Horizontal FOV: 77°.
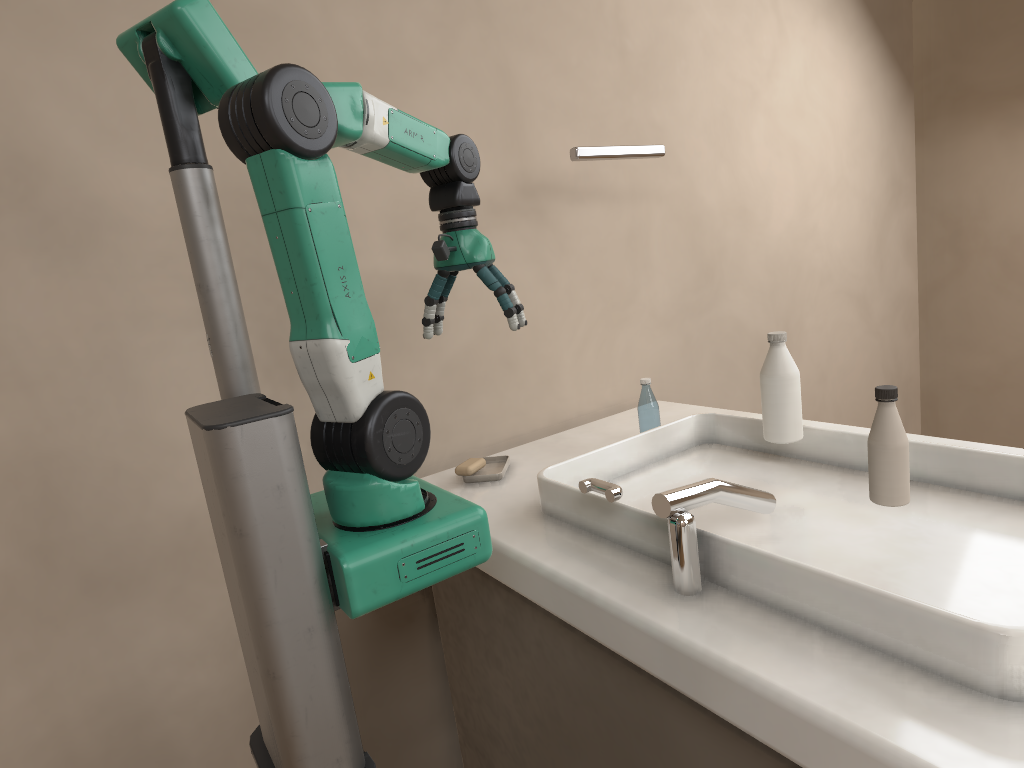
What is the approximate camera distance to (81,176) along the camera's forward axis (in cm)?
113.4

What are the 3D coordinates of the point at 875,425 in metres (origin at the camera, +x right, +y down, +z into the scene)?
(0.483, 0.055, 0.849)

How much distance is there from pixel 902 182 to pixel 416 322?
235.9cm

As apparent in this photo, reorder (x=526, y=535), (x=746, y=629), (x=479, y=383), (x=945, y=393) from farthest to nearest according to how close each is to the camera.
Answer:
(x=945, y=393) → (x=479, y=383) → (x=526, y=535) → (x=746, y=629)

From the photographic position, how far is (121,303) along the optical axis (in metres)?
1.182

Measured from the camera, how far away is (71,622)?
46.34 inches

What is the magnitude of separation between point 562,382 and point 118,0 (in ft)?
4.127

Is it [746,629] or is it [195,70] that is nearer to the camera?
[746,629]

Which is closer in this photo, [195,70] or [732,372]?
[195,70]

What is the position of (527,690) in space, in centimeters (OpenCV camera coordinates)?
(2.8, 55.8, 116.3)

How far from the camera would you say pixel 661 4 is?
1.875 m

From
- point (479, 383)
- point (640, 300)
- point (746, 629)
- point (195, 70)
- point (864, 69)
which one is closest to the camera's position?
point (746, 629)

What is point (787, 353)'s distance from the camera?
44.90 inches

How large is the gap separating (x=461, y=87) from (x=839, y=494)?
3.980 ft

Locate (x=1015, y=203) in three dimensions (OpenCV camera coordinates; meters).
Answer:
(2.070, -0.742, 2.625)

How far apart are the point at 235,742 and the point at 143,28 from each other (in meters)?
1.336

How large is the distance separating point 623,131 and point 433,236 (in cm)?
70.0

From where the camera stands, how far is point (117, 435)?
119.5 centimetres

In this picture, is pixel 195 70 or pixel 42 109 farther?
pixel 42 109

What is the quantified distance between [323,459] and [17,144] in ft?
2.698

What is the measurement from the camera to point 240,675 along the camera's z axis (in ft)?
4.439

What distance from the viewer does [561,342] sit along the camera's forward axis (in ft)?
5.790

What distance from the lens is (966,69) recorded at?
2.663 m
